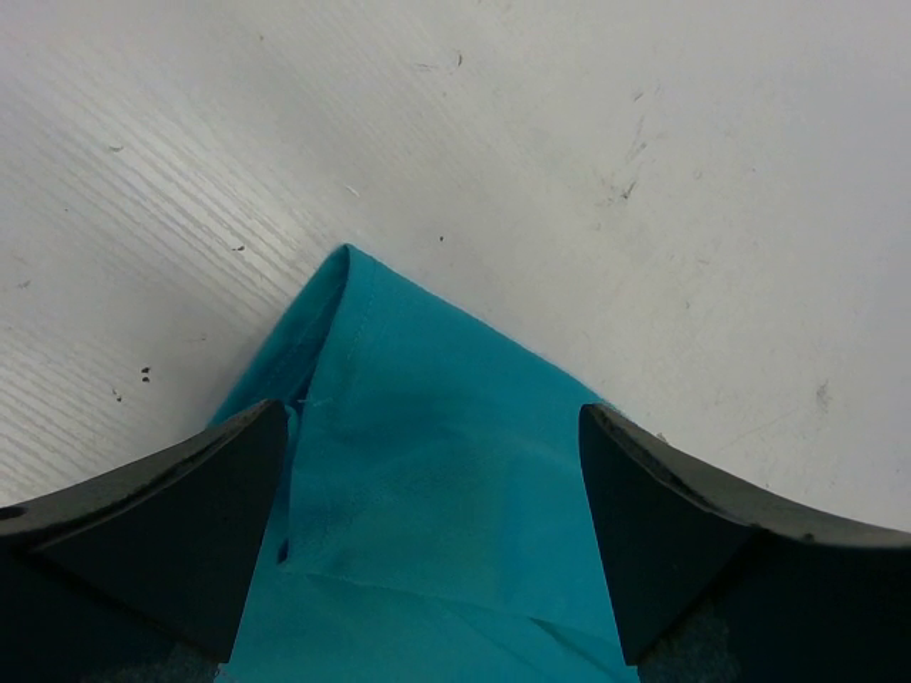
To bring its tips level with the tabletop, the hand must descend 2.8 inches.
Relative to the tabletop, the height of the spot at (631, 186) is 0.0 inches.
